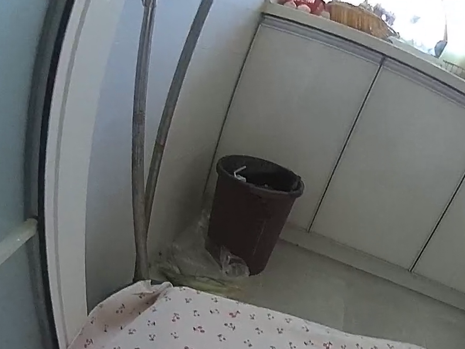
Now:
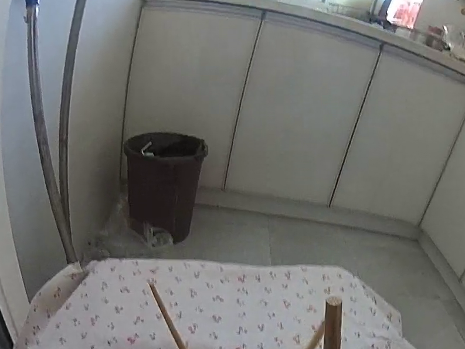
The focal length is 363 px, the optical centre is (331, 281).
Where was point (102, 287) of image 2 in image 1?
[174, 318]
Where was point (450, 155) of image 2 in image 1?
out of view
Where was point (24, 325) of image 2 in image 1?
[77, 337]
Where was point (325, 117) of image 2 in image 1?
[425, 180]
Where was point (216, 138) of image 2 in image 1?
[312, 177]
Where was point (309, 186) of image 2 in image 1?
[394, 247]
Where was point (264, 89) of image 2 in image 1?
[370, 138]
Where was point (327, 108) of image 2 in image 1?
[429, 171]
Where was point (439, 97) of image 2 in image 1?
out of view
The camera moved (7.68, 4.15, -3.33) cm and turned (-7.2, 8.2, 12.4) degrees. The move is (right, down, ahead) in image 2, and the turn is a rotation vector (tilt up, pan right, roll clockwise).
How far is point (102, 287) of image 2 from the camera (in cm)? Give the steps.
Same point in image 1: (174, 318)
Lens distortion: too large to triangulate
Estimated depth ≈ 49.3 cm
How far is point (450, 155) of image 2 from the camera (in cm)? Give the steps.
Same point in image 1: out of view, so can't triangulate
Estimated depth ≈ 131.4 cm
